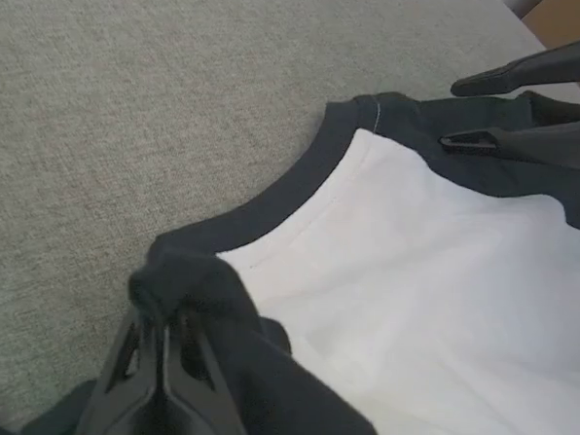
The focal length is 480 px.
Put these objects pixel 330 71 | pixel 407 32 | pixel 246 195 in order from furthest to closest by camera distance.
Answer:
1. pixel 407 32
2. pixel 330 71
3. pixel 246 195

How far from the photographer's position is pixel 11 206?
0.139 m

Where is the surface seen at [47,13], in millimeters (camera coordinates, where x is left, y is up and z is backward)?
(107, 92, -200)

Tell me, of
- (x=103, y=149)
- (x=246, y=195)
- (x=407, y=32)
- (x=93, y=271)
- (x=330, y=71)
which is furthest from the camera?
(x=407, y=32)

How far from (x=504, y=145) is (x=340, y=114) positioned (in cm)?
10.0

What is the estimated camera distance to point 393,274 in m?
0.210

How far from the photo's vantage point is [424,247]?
229 mm

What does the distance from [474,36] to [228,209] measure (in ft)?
1.084

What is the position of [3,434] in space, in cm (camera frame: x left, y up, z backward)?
(7.1, -5.5, -10.5)

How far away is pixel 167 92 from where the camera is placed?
0.681ft

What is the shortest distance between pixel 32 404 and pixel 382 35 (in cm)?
32.0

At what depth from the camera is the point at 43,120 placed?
165 millimetres

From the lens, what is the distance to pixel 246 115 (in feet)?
0.740

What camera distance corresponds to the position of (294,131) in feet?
0.777

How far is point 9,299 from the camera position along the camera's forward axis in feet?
0.407

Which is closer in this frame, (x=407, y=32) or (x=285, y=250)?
(x=285, y=250)

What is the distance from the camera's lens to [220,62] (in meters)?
0.240

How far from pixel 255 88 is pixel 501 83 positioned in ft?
0.482

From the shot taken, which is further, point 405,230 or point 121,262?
point 405,230

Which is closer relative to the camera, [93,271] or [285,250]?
[93,271]

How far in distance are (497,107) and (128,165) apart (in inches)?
9.01

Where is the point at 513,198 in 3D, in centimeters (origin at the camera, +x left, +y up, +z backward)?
(-11.9, 1.0, -29.5)

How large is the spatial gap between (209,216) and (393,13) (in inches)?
10.74
